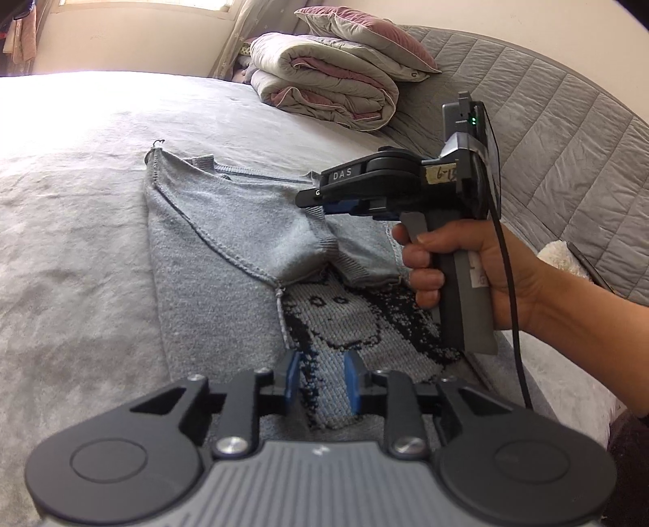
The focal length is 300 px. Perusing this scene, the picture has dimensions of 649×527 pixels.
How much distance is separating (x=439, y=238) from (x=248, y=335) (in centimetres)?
14.1

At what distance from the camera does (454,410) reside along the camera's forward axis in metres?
0.072

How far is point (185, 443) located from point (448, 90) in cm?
129.0

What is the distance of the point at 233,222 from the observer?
253 millimetres

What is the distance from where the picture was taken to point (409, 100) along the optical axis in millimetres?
1045

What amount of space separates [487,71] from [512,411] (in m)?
1.255

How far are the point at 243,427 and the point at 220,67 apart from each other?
7.723 feet

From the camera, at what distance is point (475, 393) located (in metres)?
0.080

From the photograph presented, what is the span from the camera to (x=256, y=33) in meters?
1.604

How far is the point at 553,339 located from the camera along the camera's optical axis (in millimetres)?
186

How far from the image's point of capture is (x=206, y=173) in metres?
0.301

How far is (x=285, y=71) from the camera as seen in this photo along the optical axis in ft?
2.572

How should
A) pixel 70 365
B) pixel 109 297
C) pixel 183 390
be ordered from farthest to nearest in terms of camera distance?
pixel 109 297 → pixel 70 365 → pixel 183 390

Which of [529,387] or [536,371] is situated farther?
[536,371]

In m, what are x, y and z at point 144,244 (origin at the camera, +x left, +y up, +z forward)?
(0.133, 0.031, 0.202)

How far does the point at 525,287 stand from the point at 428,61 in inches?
46.82

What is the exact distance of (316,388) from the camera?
16.7 cm

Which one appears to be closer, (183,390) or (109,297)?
(183,390)

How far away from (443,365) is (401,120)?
1148mm

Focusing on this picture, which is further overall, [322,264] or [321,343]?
[322,264]

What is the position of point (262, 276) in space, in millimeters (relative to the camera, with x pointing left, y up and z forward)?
(40, 6, 207)

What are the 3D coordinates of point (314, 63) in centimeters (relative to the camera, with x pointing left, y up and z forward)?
(1.6, 72.1, 79.5)

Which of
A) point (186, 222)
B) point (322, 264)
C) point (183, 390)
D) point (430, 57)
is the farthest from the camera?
point (430, 57)
